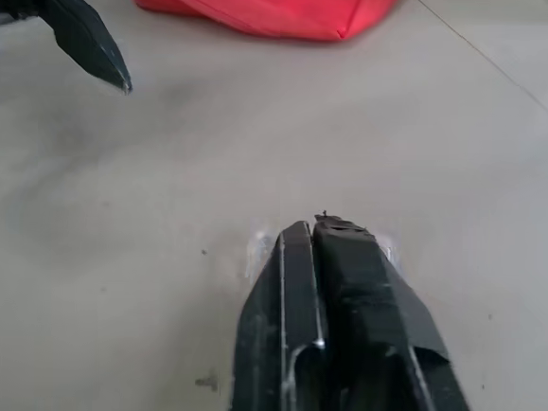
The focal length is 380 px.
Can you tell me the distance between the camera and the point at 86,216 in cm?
17.7

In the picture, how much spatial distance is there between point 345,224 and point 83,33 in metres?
0.15

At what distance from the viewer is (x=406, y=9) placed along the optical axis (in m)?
0.25

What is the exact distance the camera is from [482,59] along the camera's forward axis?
0.749 ft

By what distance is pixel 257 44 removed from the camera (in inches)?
9.53

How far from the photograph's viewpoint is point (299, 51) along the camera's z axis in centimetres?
23.8

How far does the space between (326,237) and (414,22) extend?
23.1 cm

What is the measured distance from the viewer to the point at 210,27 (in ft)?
0.83

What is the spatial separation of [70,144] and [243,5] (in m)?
0.13

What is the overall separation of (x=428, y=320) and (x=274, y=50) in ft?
0.71

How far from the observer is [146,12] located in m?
0.26

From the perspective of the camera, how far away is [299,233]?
0.272 ft

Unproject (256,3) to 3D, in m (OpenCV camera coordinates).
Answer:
(-0.011, -0.120, 0.219)

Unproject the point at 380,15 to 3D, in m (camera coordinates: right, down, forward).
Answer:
(0.069, -0.124, 0.241)

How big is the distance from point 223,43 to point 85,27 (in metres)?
0.10

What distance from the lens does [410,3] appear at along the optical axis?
0.848ft

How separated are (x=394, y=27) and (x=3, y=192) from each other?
9.82 inches

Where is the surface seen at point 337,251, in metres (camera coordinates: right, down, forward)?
(0.012, 0.009, 0.070)
